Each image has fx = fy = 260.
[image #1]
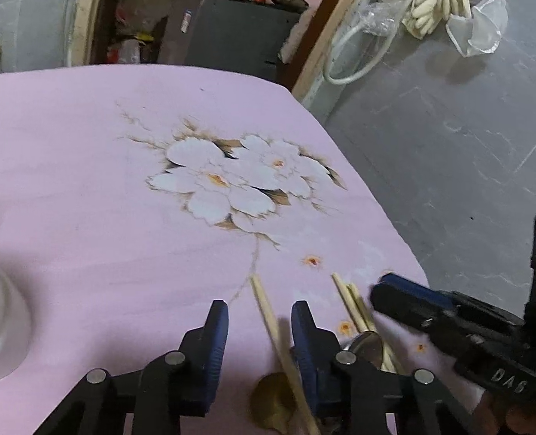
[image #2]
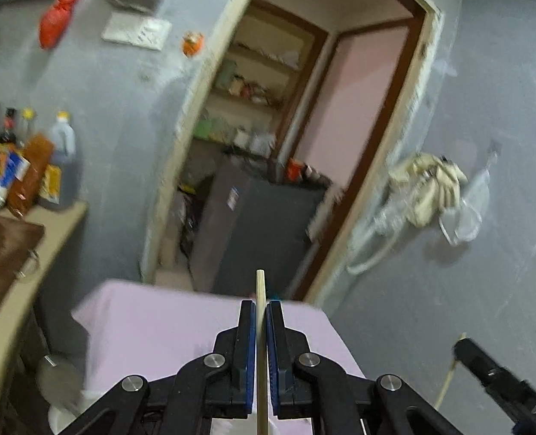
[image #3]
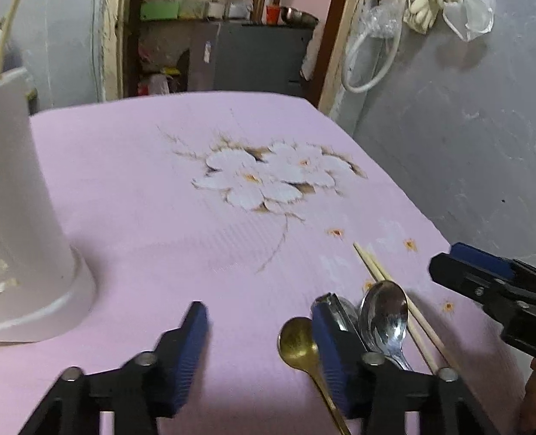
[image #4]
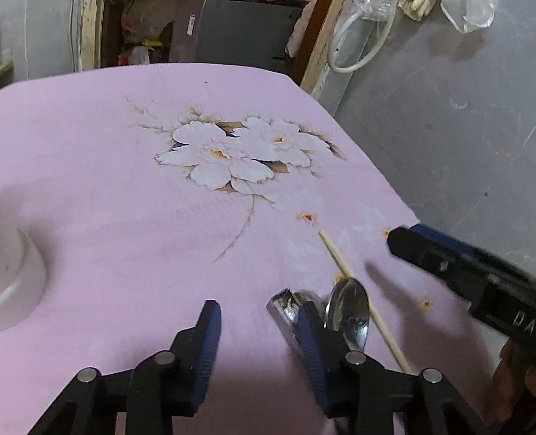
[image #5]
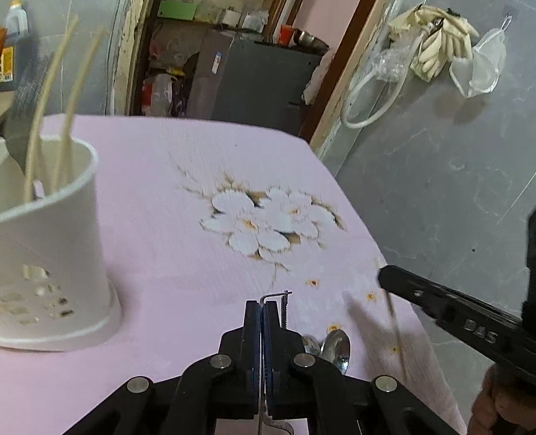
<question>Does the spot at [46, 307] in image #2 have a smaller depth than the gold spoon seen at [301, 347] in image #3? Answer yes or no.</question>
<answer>no</answer>
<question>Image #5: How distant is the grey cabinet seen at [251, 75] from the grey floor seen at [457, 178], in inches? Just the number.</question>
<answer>34.9</answer>
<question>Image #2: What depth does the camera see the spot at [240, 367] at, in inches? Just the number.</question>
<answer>2.8</answer>
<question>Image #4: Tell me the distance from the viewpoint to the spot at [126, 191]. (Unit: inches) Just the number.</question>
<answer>6.4</answer>
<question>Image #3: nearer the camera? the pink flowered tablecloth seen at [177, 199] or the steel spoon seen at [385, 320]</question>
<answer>steel spoon</answer>
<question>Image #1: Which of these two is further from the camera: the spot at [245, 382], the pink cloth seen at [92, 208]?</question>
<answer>pink cloth seen at [92, 208]</answer>
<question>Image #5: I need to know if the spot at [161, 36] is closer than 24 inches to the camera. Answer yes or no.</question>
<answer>no</answer>
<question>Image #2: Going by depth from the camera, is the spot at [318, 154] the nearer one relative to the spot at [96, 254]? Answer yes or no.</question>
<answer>no</answer>
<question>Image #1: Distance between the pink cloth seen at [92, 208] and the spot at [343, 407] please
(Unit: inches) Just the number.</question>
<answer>6.5</answer>
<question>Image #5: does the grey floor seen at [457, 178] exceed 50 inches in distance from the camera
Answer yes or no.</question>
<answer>no</answer>
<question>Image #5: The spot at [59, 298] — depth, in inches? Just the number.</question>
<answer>4.0</answer>
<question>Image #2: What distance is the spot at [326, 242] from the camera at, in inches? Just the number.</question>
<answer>44.4</answer>
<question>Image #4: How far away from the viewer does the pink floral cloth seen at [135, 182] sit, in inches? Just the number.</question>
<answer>6.7</answer>
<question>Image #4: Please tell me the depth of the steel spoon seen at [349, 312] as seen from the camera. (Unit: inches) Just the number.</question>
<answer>4.8</answer>
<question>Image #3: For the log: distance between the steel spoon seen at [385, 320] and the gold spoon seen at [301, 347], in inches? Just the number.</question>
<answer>2.0</answer>
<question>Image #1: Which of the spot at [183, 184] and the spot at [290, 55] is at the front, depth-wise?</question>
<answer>spot at [183, 184]</answer>
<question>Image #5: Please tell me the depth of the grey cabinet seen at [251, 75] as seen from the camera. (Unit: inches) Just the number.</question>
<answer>40.4</answer>
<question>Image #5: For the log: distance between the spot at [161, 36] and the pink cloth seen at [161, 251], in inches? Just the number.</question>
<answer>74.0</answer>
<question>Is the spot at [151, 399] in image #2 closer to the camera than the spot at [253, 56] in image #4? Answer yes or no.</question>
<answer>yes</answer>
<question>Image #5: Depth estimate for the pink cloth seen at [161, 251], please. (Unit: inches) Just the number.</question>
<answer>8.7</answer>
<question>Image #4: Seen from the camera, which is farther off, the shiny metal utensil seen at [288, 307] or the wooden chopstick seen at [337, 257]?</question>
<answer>wooden chopstick</answer>
